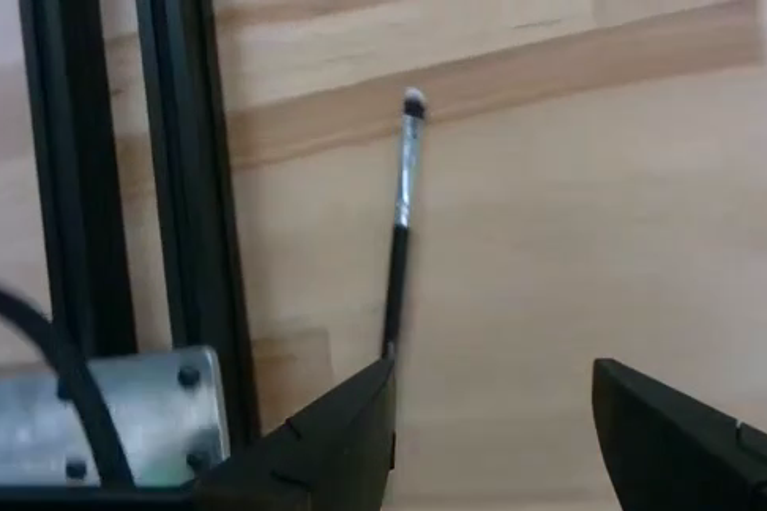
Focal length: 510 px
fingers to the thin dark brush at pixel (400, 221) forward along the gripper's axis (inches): 4
